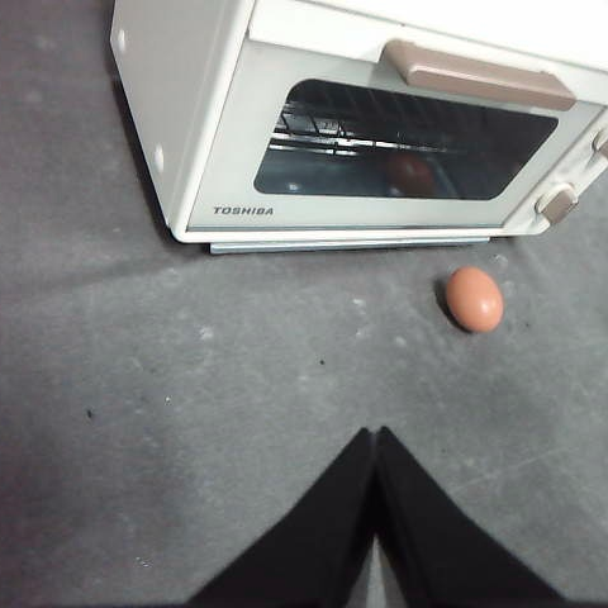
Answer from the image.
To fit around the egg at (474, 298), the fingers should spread 5.5 centimetres.
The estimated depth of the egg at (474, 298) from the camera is 47.1 centimetres.
